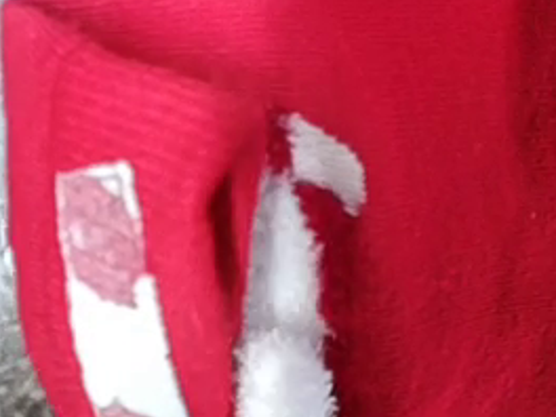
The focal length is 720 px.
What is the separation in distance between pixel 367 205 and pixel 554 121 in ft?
0.095

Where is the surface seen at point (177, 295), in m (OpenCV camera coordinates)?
(-0.009, 0.008, 0.067)

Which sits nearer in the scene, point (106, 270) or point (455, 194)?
point (106, 270)

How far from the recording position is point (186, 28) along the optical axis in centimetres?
7.8

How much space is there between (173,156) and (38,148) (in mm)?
14

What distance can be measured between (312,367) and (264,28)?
0.040 m

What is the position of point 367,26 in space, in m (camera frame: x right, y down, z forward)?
(0.011, -0.021, 0.083)

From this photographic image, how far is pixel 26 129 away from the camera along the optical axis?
0.069m

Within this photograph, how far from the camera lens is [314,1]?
81mm

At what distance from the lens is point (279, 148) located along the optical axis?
8.2cm

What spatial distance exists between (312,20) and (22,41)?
3.3 centimetres

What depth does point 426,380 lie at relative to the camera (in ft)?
0.302

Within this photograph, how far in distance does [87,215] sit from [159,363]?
17 mm

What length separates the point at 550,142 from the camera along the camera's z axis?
0.299 ft

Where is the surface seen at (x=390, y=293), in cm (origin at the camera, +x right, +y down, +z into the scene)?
(1.4, 1.0, 8.8)

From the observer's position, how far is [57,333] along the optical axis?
7.0 cm

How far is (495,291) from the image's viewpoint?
3.68 inches

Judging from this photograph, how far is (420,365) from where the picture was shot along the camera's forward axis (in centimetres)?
9.1

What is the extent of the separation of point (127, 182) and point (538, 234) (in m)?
0.057

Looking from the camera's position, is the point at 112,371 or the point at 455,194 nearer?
the point at 112,371
